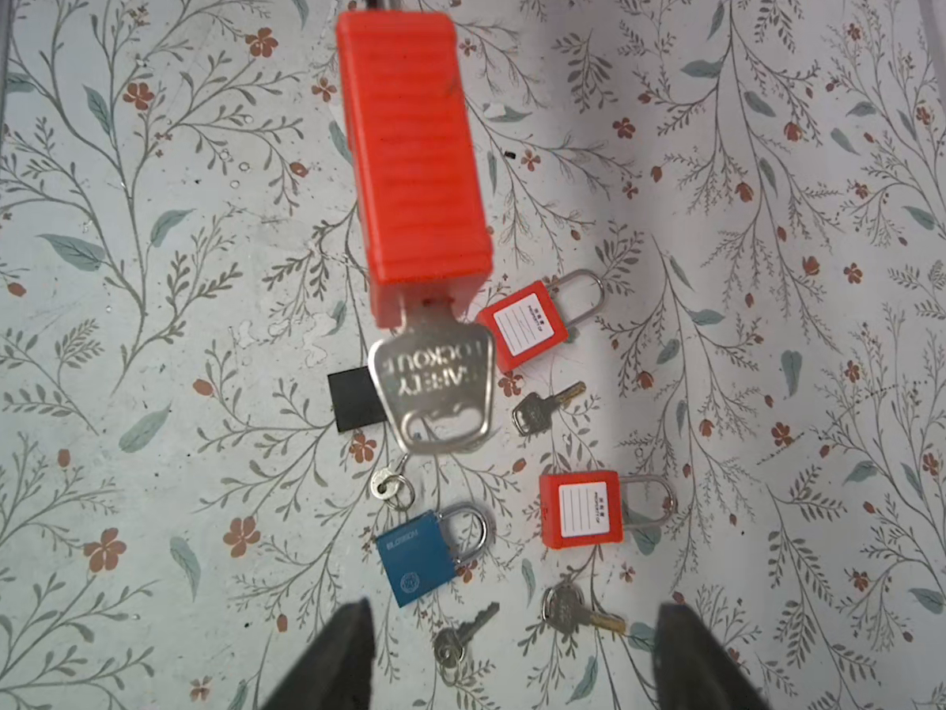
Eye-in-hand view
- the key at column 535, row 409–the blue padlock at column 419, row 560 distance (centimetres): 10.6
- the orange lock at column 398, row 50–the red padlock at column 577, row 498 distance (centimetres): 26.8
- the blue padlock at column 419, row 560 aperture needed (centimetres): 3.7
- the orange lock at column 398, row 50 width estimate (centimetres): 2.0
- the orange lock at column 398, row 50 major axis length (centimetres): 4.7
